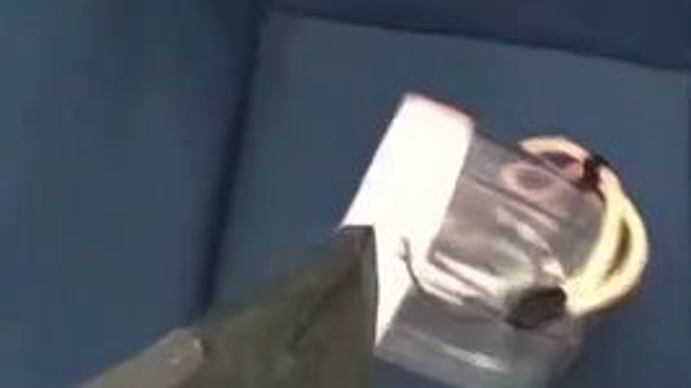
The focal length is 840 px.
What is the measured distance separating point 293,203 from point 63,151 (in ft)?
0.47

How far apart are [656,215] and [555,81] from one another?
72 mm

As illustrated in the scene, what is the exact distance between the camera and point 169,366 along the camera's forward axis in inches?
2.86

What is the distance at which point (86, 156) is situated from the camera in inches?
9.02

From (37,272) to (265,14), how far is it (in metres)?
0.18

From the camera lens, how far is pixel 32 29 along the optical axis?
0.637 ft

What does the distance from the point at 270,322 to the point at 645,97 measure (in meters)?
0.31

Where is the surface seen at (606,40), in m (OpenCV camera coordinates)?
(0.111, -0.065, 0.341)

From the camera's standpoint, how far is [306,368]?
7.8 centimetres

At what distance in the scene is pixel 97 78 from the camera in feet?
0.74

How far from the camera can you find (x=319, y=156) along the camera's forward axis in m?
0.35

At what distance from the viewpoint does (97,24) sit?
8.69 inches

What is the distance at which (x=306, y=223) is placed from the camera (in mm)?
349

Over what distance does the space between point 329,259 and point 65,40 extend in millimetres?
138

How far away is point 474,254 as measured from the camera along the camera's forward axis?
0.25m

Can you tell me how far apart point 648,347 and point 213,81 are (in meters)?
0.20

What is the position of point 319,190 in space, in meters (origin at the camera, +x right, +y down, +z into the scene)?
(-0.009, -0.002, 0.352)

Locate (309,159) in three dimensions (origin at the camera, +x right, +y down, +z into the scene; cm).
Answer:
(-1.4, -1.5, 35.4)
